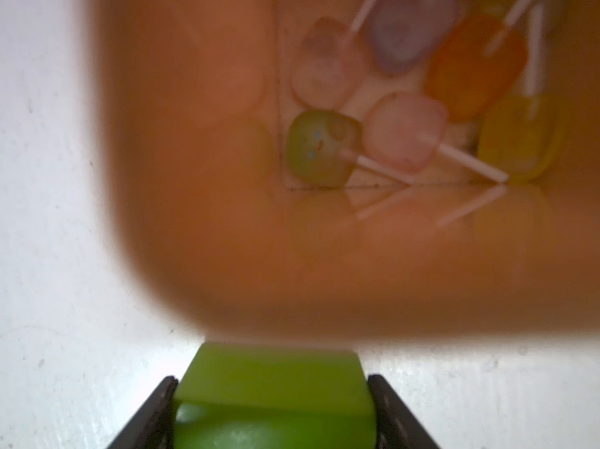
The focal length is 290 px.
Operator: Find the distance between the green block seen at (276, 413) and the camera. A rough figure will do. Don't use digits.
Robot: Eight centimetres.
